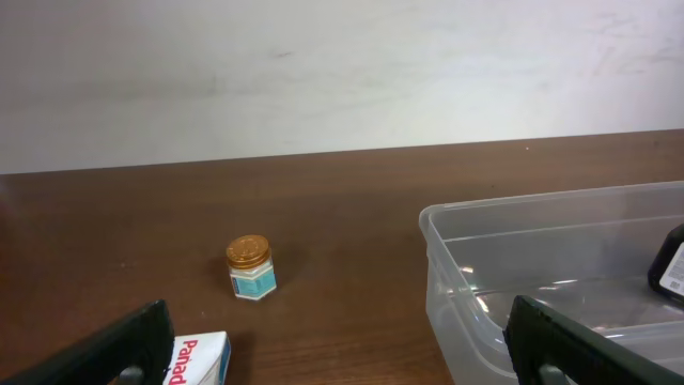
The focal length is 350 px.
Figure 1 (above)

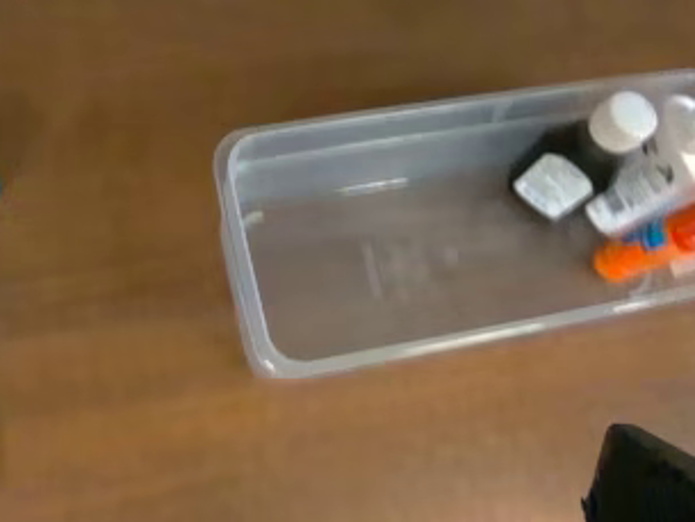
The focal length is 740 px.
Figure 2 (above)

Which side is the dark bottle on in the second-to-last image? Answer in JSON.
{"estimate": "right"}

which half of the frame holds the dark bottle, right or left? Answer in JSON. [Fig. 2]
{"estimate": "right"}

